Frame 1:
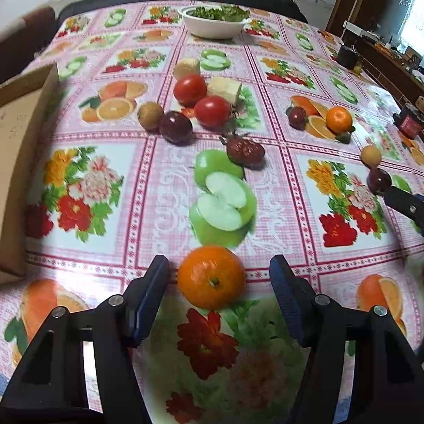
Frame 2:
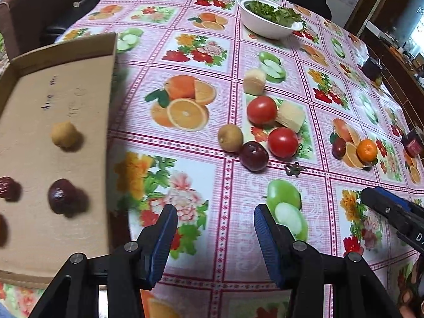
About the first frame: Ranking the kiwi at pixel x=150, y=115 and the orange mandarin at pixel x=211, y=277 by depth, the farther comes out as the kiwi.
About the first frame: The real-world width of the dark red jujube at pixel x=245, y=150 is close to 2.3 cm.
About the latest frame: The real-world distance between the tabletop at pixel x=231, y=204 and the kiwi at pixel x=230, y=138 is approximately 6.0 cm.
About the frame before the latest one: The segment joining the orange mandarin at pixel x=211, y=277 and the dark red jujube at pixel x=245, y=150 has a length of 10.2 cm.
